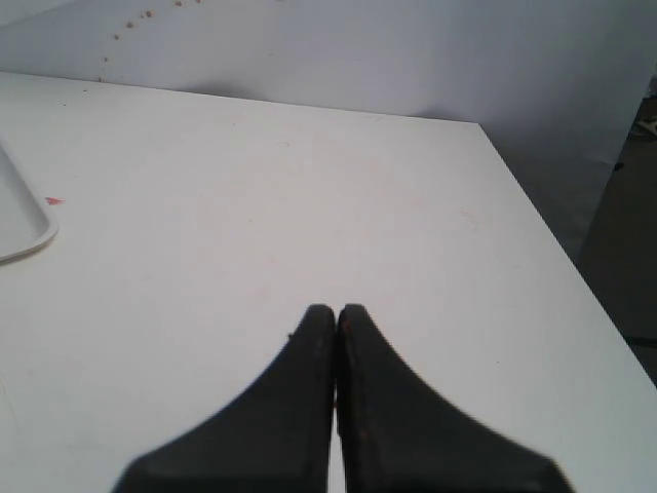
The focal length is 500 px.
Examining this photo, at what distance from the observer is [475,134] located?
2.316 feet

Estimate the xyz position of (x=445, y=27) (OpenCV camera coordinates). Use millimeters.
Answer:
(151, -255, 656)

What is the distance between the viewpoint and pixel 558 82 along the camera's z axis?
26.98 inches

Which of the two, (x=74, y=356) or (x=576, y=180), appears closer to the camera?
(x=74, y=356)

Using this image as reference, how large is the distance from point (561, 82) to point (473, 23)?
14.7cm

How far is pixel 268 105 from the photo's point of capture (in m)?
0.694

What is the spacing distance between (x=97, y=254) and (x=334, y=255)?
0.188 m

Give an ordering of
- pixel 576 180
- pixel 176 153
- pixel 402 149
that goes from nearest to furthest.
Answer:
pixel 176 153, pixel 402 149, pixel 576 180

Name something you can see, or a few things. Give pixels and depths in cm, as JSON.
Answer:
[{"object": "tray", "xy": [20, 226], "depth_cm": 40.8}]

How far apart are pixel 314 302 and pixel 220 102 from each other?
395mm

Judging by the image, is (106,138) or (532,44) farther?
(532,44)

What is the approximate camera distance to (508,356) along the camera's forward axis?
362mm

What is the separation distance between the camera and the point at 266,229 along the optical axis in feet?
1.478

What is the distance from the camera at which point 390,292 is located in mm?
403

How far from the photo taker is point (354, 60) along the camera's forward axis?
2.231ft

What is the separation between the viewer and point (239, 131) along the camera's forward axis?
24.05 inches

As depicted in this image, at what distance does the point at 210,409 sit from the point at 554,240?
36.7cm

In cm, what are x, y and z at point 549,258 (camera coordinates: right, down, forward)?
(20.6, 3.0, 47.4)
